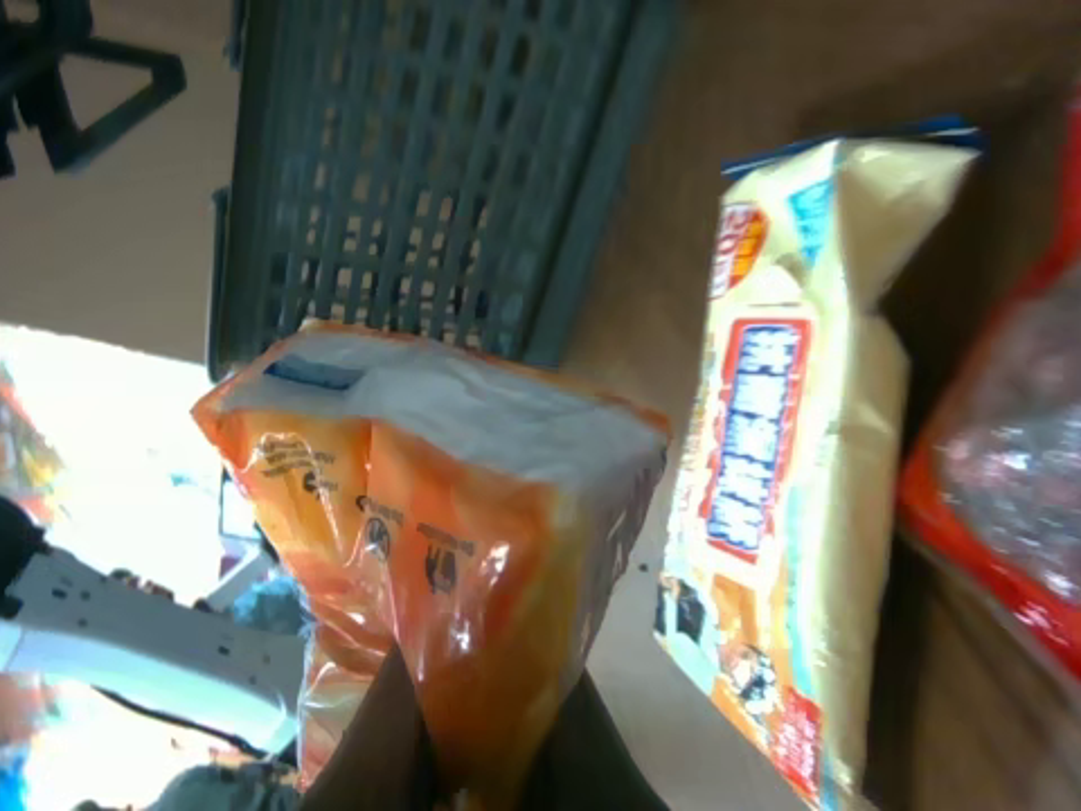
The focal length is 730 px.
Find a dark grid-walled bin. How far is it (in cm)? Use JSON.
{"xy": [438, 113], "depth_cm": 50.1}
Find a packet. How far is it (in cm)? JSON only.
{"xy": [780, 526], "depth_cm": 23.4}
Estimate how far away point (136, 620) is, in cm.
45.1
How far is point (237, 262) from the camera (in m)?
0.527
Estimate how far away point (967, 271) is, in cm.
22.4
